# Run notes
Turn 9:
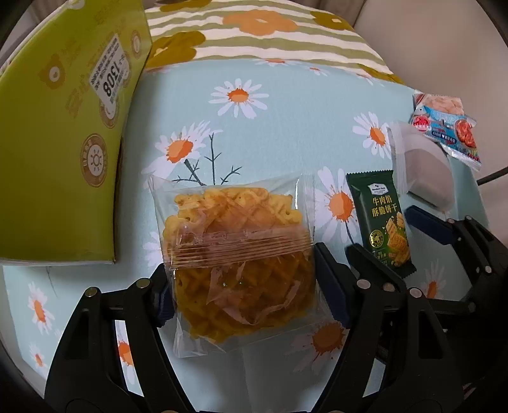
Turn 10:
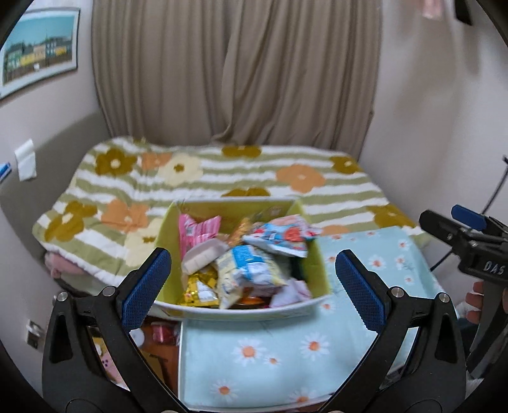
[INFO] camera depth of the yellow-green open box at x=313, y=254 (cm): 37.2
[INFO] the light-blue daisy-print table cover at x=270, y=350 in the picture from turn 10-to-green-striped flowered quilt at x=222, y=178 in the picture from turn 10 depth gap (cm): 81.4
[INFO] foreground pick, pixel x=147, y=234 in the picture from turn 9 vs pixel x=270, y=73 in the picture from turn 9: pixel x=147, y=234 in the picture from turn 9
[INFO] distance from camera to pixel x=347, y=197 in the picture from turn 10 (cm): 102.1
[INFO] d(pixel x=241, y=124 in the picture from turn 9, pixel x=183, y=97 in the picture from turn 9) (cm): 6.8
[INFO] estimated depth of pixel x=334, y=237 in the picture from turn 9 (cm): 13.5
